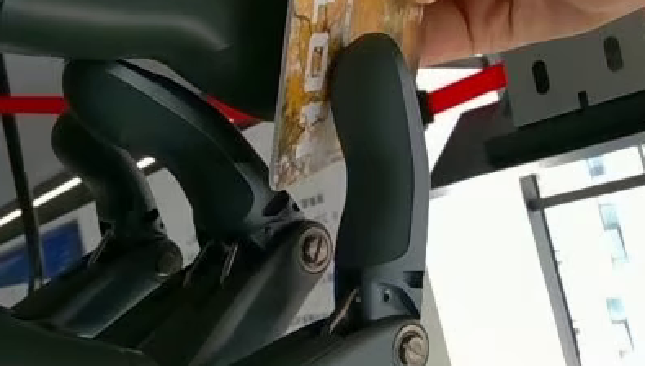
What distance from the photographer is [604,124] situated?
90.5 cm

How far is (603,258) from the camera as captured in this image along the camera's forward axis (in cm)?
374.2

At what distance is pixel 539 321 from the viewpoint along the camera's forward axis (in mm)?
3653

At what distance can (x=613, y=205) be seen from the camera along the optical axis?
3.690 m

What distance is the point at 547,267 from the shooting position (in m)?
3.839

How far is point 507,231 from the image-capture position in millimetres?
3640

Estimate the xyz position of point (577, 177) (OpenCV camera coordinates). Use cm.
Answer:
(139.0, -3.1, 378.4)

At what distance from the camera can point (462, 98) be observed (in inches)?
51.51

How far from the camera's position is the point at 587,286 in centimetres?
380.7

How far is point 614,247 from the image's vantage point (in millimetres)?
3699

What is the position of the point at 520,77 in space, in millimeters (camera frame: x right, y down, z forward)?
(278, -148, 983)
